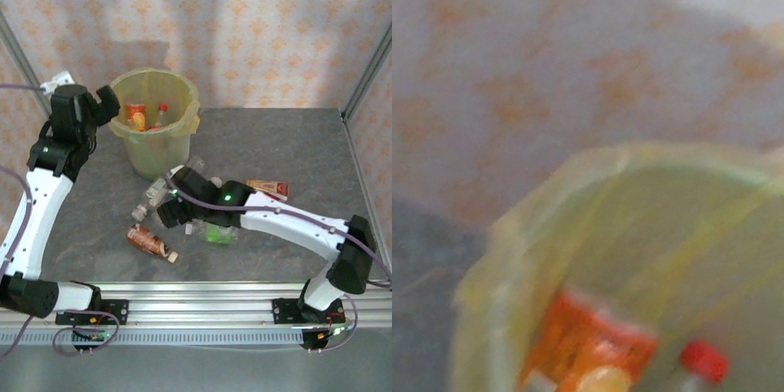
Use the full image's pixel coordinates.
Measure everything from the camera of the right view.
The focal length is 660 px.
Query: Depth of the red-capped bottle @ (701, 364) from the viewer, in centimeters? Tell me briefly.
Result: In this image, the depth of the red-capped bottle @ (701, 364) is roughly 42.5 centimeters.
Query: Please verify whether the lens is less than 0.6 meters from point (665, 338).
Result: yes
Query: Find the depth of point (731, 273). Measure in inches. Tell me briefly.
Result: The distance from the camera to point (731, 273) is 15.8 inches.
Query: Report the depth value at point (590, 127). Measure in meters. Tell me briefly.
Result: Measured from the camera, point (590, 127) is 0.521 meters away.
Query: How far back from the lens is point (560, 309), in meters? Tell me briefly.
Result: The camera is separated from point (560, 309) by 0.361 meters.
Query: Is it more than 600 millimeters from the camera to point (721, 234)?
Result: no
